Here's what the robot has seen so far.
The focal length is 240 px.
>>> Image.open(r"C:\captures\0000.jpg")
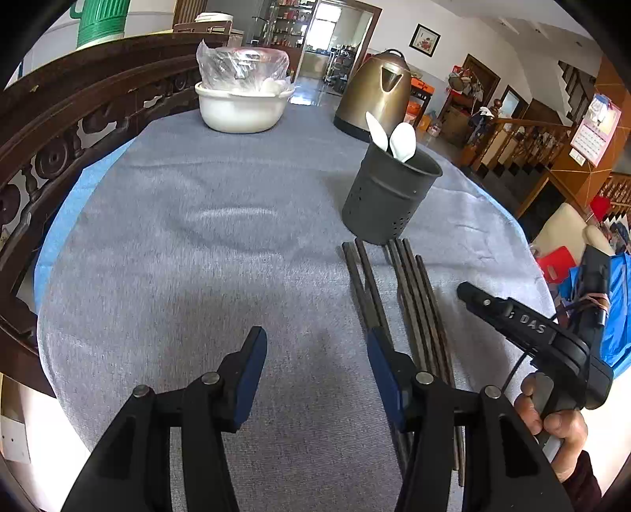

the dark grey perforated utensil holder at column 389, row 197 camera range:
21.5 cm.
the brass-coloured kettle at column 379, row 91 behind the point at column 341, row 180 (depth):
5.4 cm.
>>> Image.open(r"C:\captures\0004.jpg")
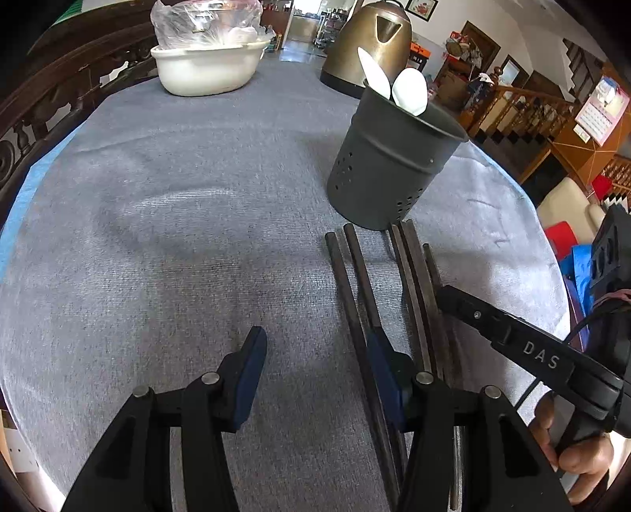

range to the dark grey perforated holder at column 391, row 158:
13.4 cm.
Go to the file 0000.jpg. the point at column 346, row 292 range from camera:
21.2 cm.
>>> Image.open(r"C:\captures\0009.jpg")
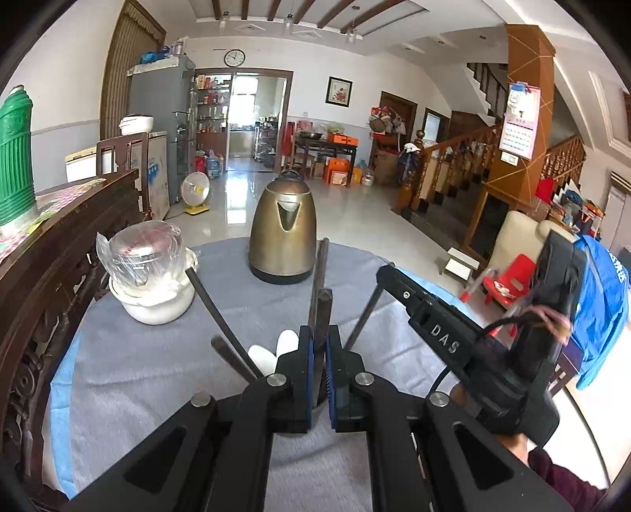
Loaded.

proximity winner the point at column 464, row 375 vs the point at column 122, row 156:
The point at column 464, row 375.
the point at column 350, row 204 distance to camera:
317.7 cm.
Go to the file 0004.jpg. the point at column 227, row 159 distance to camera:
19.2 cm.
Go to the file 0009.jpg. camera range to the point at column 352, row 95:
370.2 cm.
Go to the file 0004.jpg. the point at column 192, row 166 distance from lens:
17.8 cm.
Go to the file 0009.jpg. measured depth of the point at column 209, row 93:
307.6 cm.
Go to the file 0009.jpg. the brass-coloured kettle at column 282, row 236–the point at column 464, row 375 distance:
42.1 cm.
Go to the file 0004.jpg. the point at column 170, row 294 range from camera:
12.6 cm.
